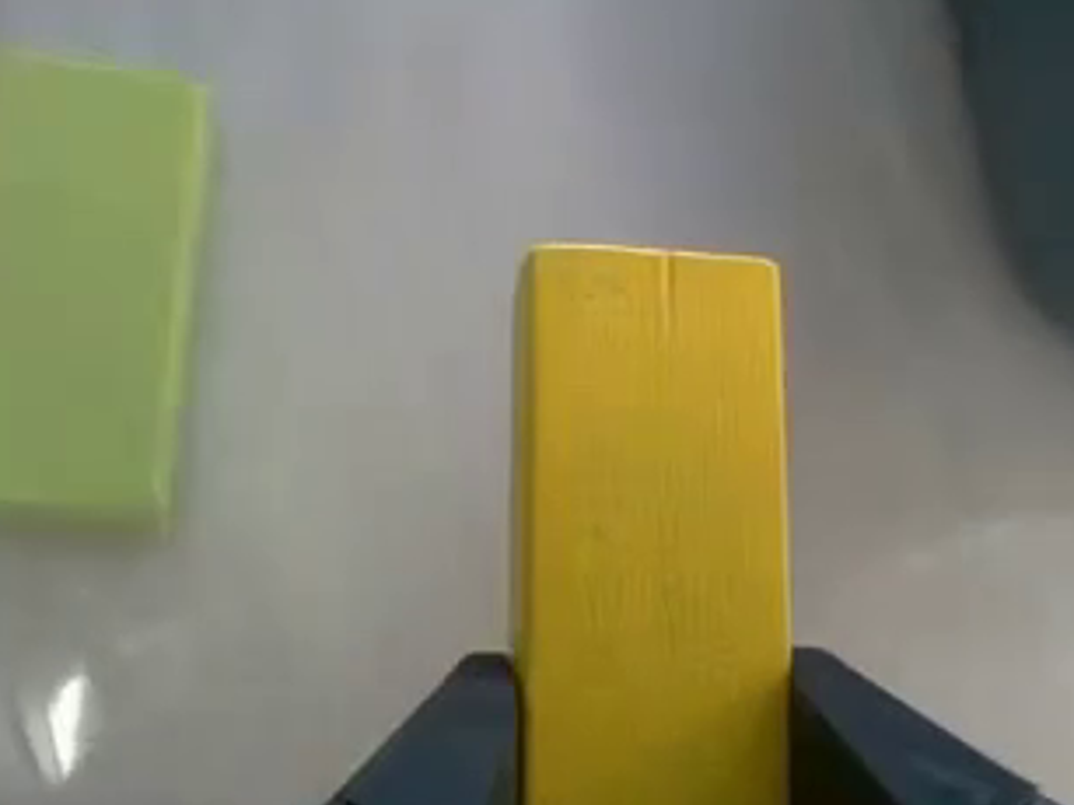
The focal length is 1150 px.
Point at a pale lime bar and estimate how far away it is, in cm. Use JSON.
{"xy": [61, 351], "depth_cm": 14.7}
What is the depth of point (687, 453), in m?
0.10
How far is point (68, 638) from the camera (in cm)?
15.3
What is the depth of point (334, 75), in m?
0.17
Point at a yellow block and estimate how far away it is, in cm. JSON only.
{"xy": [652, 442], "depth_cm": 10.4}
